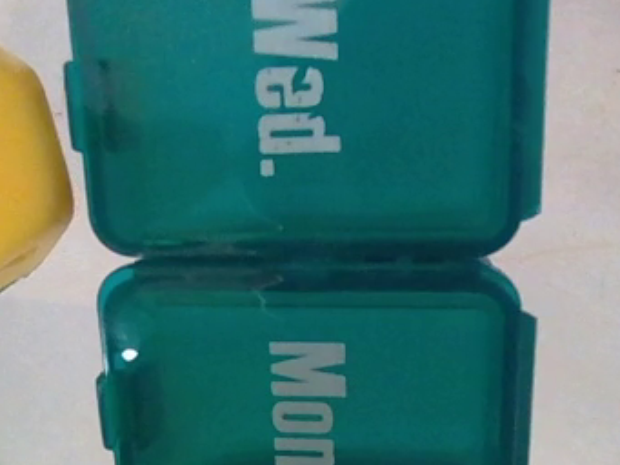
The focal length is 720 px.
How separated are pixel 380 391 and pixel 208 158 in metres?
0.026

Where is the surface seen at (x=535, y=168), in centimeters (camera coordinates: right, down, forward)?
(1.9, -0.5, 6.2)

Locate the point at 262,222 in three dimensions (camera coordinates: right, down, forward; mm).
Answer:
(-4, -1, 64)

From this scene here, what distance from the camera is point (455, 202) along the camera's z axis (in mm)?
61

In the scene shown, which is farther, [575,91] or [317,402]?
[575,91]

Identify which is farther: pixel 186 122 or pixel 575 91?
pixel 575 91

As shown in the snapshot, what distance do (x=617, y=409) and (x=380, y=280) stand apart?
14.9 centimetres

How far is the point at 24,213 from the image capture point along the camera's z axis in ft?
0.236

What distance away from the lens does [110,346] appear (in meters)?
0.067

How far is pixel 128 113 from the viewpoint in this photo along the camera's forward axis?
0.064 metres

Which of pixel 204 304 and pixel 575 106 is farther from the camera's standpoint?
pixel 575 106

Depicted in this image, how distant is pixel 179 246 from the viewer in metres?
0.066

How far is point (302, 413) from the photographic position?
65 millimetres

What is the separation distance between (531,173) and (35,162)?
0.047 metres

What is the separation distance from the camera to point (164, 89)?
6.3 cm

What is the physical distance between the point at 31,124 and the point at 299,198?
0.028 meters

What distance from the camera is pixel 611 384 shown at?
18.6 centimetres

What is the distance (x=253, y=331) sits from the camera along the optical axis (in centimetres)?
6.5

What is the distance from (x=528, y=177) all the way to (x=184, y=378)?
1.41 inches

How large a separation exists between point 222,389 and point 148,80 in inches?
1.12

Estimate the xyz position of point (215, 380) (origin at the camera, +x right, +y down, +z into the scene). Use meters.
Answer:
(-0.009, 0.014, 0.066)
